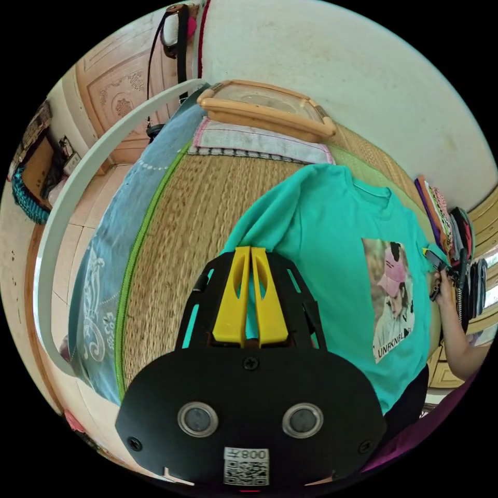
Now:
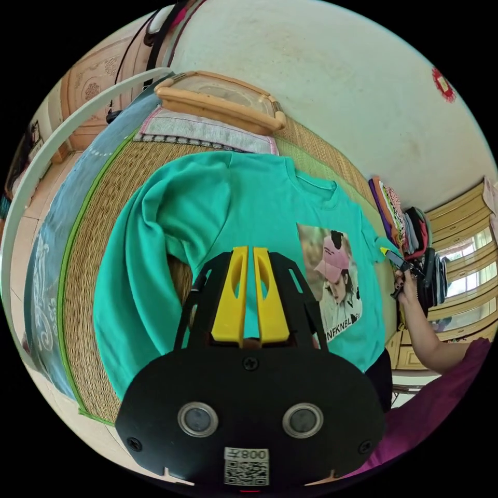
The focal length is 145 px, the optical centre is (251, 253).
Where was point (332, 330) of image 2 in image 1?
[387, 345]
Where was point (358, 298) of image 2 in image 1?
[411, 312]
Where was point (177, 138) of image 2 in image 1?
[234, 150]
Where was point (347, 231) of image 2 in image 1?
[404, 241]
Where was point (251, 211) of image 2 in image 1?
[321, 228]
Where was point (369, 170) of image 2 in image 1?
[414, 170]
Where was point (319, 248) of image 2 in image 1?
[381, 261]
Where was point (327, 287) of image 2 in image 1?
[387, 302]
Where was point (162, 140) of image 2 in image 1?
[220, 153]
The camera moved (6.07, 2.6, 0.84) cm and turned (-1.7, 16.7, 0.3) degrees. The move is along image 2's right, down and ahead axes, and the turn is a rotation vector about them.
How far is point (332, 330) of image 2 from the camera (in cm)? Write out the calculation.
Match in image 1: (387, 345)
Lens distortion: too large to triangulate
Depth by eye ≈ 32.2 cm
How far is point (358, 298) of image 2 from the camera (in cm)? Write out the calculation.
Match in image 1: (411, 312)
Lens distortion: too large to triangulate
Depth by eye ≈ 41.6 cm
